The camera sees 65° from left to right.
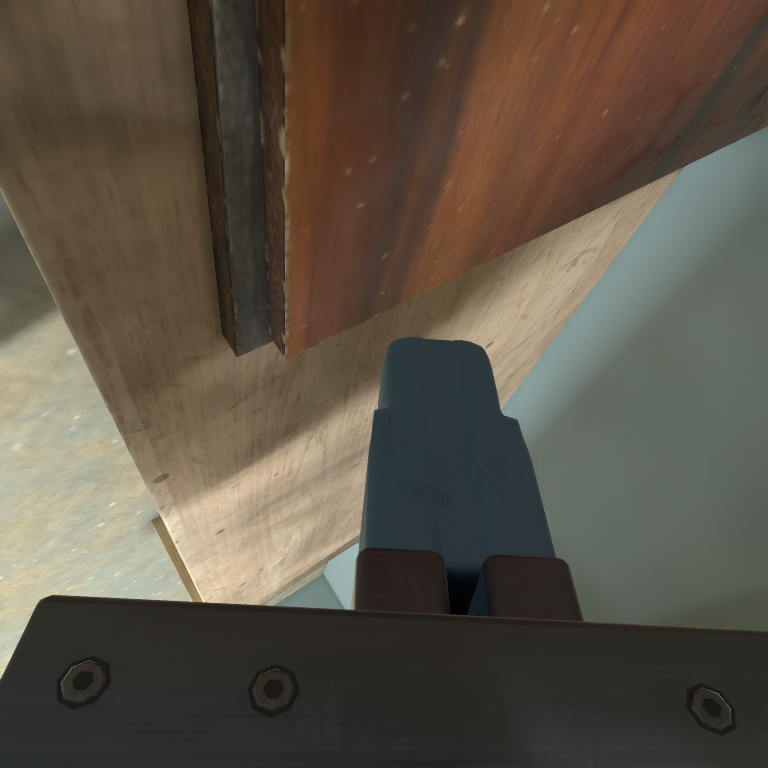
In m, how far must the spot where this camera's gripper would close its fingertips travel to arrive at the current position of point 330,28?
0.113

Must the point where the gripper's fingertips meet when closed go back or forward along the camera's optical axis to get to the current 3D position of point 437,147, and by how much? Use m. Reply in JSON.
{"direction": "forward", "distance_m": 0.111}

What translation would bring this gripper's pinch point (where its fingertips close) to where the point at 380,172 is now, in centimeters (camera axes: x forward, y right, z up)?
(10.2, -1.0, 8.7)

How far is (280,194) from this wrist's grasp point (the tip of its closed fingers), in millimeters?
121

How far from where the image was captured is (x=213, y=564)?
69.1 cm

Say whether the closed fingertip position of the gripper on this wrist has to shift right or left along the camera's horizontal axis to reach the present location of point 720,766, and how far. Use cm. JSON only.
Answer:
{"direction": "right", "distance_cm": 2.2}

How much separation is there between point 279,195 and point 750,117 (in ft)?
1.262

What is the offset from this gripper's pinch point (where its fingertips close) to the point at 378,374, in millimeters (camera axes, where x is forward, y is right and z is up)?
(378, -14, 13)

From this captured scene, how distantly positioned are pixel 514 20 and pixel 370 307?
150 mm

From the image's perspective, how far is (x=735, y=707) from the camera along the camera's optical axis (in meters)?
0.061

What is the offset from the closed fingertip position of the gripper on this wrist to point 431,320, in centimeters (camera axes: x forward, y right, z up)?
(35.0, 2.9, 5.6)

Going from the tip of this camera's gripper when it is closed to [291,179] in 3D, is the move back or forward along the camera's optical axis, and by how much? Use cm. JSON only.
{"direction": "forward", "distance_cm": 7.7}

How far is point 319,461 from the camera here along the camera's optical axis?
0.611m

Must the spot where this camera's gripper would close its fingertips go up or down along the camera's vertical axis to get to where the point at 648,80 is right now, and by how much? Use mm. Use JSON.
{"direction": "up", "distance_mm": 155}

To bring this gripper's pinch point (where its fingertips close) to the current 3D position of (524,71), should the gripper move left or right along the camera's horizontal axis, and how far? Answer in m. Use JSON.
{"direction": "right", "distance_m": 0.046}

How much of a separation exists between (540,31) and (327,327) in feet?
0.522

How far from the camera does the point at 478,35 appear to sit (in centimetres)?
20.4

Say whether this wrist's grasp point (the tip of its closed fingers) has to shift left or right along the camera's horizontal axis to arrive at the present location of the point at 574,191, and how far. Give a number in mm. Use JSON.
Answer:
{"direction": "right", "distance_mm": 102}

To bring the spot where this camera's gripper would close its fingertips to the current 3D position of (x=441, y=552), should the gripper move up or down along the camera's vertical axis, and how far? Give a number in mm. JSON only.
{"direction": "down", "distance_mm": 17}

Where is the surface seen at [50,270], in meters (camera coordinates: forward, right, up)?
(0.223, -0.123, 0.042)
